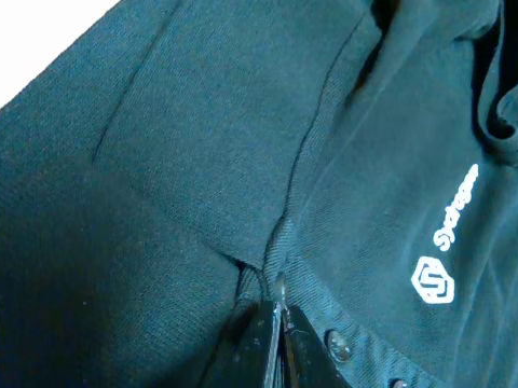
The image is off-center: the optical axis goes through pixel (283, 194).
Prompt: How far and in which direction is the white logo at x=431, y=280 from the gripper's fingertips? Give it as x, y, z in cm using camera axes x right, y up, z backward.
Response: [7.5, -0.9, -7.9]

